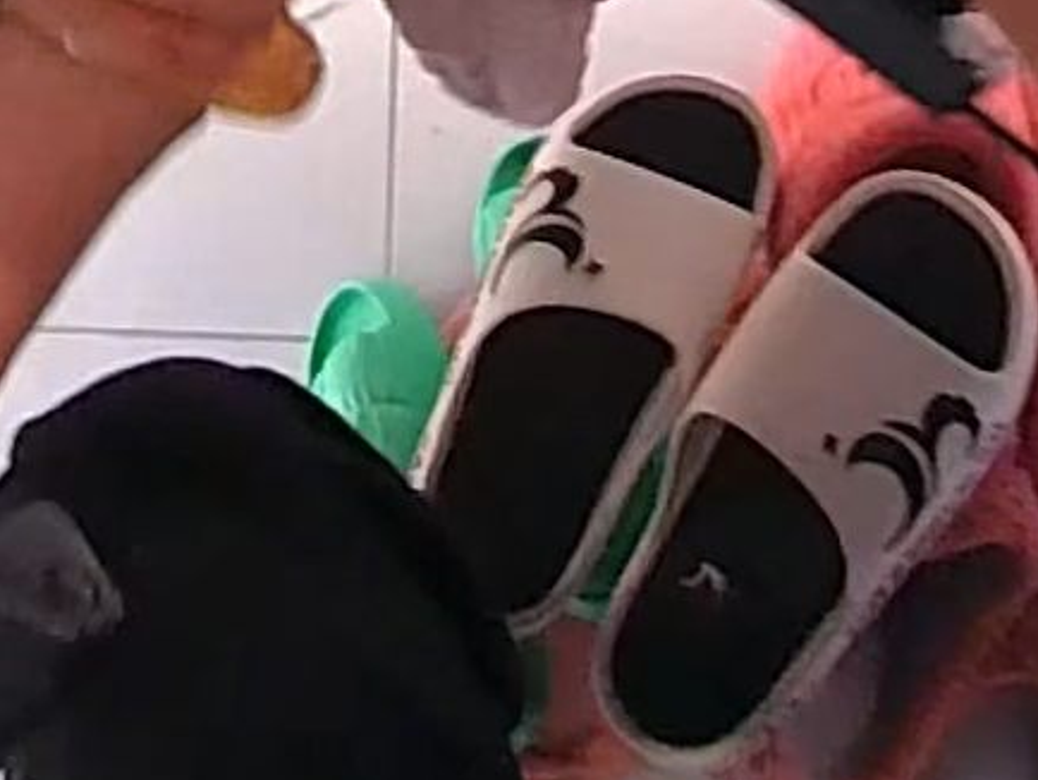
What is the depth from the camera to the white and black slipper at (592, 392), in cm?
68.1
